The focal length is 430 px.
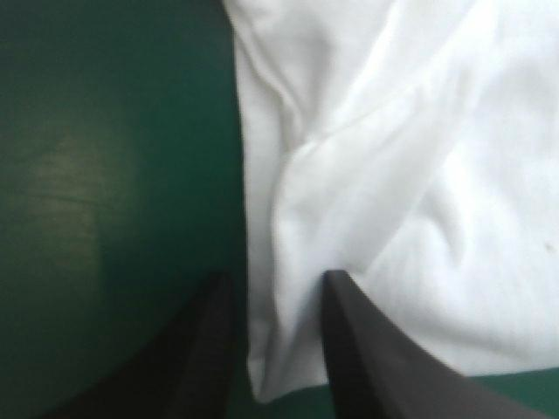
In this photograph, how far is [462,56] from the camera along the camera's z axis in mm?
102

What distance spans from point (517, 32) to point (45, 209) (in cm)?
12.0

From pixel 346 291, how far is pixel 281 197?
0.027m

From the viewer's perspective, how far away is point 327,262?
108 millimetres

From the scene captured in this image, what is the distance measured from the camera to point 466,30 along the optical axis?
10.1cm

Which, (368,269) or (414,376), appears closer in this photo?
(414,376)

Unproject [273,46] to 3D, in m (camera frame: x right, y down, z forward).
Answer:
(-0.001, -0.032, 0.098)

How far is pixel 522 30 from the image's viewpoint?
10.1cm

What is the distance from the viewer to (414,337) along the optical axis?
114 millimetres

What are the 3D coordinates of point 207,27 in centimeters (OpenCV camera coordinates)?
(-1.5, -3.6, 9.7)

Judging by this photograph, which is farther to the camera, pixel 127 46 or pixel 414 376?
pixel 127 46

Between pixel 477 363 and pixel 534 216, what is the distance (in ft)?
0.138

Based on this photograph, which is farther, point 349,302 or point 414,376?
point 349,302

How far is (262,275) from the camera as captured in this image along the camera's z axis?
0.109 metres

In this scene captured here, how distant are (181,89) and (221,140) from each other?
0.015 m

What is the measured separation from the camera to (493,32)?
0.332ft

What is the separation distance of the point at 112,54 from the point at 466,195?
9.1 centimetres

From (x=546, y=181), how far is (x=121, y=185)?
10.6 cm

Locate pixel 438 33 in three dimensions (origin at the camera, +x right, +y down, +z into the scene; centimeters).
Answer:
(3.7, -3.5, 10.0)

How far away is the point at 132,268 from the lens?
0.111m

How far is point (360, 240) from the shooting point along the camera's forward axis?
10.9 cm
